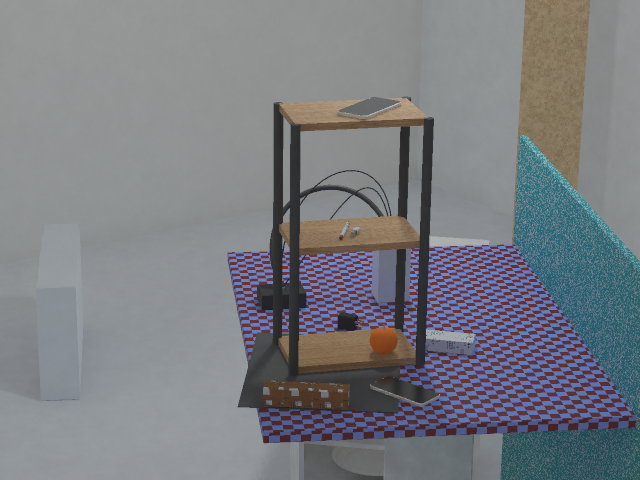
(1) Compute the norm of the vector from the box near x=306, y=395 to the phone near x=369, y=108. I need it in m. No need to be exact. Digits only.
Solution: 0.6
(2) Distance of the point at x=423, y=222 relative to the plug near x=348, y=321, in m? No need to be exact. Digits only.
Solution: 0.4
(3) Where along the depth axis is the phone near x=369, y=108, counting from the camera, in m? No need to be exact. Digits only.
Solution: 3.5
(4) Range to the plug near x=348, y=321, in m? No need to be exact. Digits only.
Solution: 3.8
